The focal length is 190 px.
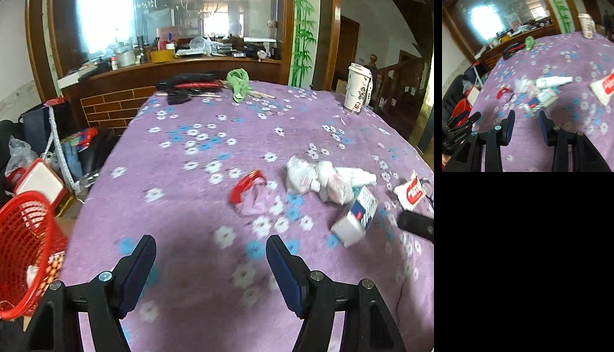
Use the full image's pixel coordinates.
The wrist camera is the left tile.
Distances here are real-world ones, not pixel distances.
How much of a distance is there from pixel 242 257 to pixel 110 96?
994mm

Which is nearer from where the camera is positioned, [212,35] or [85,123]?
[212,35]

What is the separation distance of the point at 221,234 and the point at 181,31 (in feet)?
3.181

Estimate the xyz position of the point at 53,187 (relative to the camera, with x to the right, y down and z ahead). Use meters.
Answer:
(-0.607, 0.032, 0.504)

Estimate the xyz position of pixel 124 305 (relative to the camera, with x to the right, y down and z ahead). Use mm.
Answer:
(-37, 52, 56)

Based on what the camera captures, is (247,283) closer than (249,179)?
Yes

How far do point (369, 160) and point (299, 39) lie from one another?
32.51 inches

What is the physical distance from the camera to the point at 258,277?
16.4 cm

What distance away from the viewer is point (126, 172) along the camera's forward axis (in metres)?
0.274

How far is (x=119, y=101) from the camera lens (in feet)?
2.695

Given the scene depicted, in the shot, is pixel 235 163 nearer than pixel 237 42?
Yes

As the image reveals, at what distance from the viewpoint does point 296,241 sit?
0.193 m

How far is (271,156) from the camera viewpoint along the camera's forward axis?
309 millimetres

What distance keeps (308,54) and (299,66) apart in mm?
101

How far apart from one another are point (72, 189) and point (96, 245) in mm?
615

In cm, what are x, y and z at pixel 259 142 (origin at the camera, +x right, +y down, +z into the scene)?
(7.8, -6.1, 33.7)

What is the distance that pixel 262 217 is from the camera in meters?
0.218

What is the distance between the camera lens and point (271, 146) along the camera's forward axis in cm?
33.2

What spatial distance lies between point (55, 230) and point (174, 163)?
0.678ft

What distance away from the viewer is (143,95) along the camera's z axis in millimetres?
799

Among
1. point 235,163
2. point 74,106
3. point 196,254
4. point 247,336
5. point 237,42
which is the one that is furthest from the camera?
point 74,106

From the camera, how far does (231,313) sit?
0.451 ft

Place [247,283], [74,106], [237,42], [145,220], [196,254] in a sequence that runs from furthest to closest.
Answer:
[74,106], [237,42], [145,220], [196,254], [247,283]
